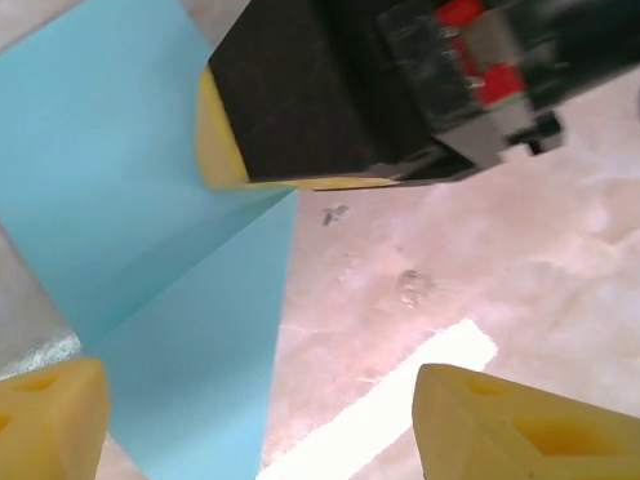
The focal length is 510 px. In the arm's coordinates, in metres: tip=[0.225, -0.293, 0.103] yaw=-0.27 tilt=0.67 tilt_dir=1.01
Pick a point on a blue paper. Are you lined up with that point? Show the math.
Blue paper: at (69, 130)
Spot straight below the gripper: (202, 341)
Gap right in the picture ~ -0.051 m
Gap up in the picture ~ 0.076 m
Picture right, in the arm's axes = (cos(yaw), sin(yaw)) = (cos(-0.27), sin(-0.27)) = (0.964, -0.267)
Picture up, in the arm's axes = (-sin(yaw), cos(yaw)) = (0.267, 0.964)
Move = gap right * picture right + gap up * picture up = -0.051 * (0.964, -0.267) + 0.076 * (0.267, 0.964) = (-0.029, 0.087) m
Target = tip + move = (0.225, -0.293) + (-0.029, 0.087) = (0.196, -0.206) m
Distance to move = sqrt((-0.029)**2 + 0.087**2) = 0.092 m
Lined up (within 0.02 m)? 0.092 >= 0.02, so no
